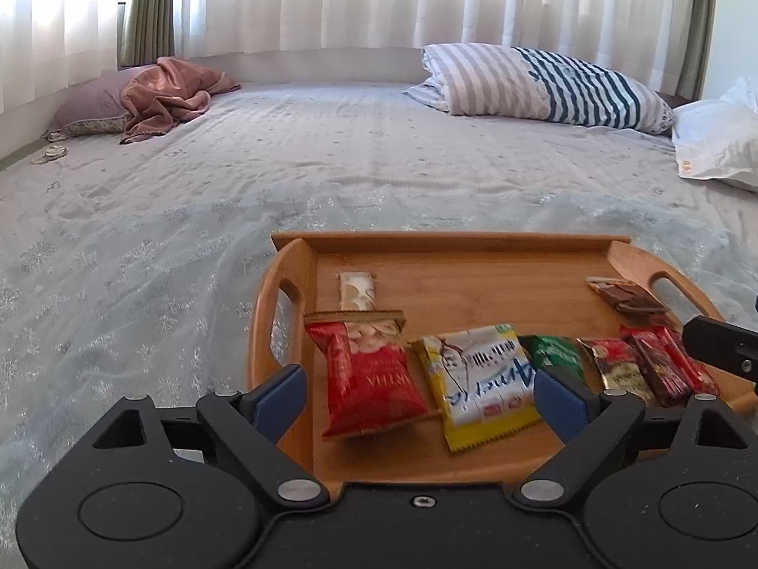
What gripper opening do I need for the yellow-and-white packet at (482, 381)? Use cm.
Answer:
I'd estimate 6.0 centimeters.
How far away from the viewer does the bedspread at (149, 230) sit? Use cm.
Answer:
Roughly 36.9 centimeters from the viewpoint.
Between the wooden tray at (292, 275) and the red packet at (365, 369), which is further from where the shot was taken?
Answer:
The wooden tray is deeper.
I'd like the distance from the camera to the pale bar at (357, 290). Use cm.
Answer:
Roughly 29.8 centimeters.
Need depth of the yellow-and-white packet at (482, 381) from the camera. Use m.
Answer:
Roughly 0.233 meters from the viewpoint.
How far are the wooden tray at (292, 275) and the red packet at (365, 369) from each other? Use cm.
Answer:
My estimate is 11.9 centimeters.
